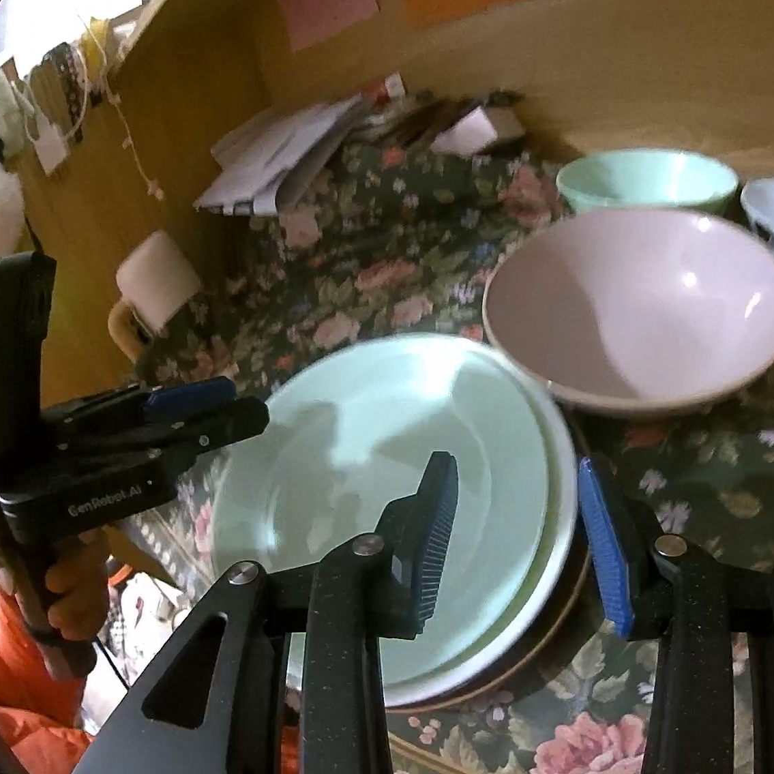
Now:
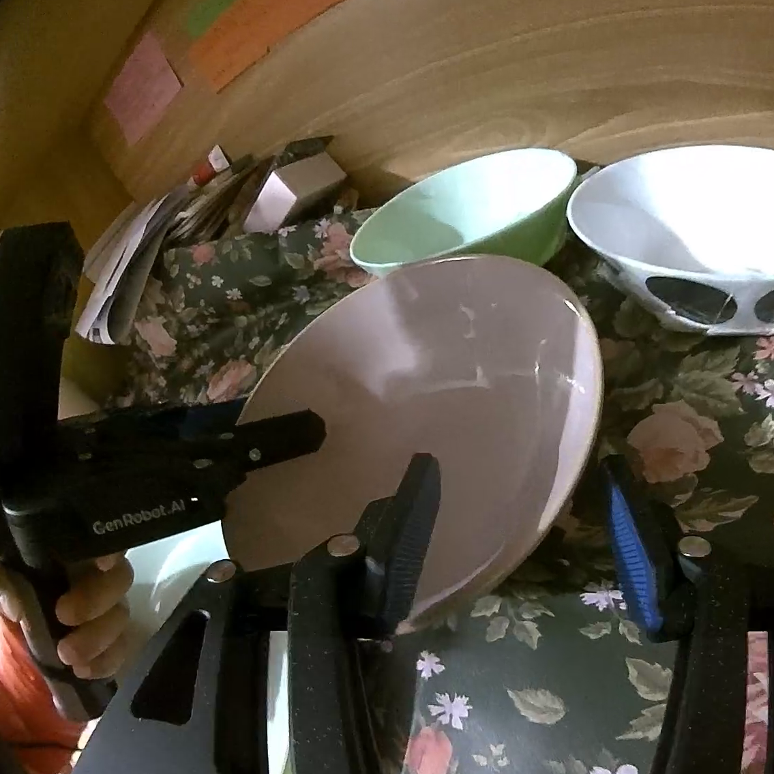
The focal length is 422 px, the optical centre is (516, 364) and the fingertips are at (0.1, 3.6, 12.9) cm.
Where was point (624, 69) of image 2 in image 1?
[771, 115]
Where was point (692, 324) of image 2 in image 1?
out of view
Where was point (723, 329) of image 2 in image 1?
out of view
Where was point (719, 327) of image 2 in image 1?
out of view
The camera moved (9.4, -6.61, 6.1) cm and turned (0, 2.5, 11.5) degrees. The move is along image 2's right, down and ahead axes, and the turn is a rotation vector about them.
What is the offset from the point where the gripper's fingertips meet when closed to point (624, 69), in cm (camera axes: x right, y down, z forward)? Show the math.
Match in image 1: (771, 115)
Lens distortion: too large to triangulate
Depth by eye ≈ 22.2 cm
Right of the camera ≈ 7.2 cm
Down from the camera ≈ -19.5 cm
From the fingertips = (right, down, depth) - fingertips = (7.2, -19.5, 22.2) - (0.1, 3.6, 12.9) = (7.1, -23.1, 9.3) cm
Would closing now pinch that exact spot? no
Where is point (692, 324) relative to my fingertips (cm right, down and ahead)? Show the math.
Match in image 1: out of view, so can't triangulate
Depth by eye ≈ 15.6 cm
Right of the camera ≈ 7.0 cm
Down from the camera ≈ -1.6 cm
From the fingertips = (right, down, depth) - fingertips = (7.0, -1.6, 15.6) - (0.1, 3.6, 12.9) = (6.9, -5.2, 2.7) cm
Would closing now pinch that exact spot? no
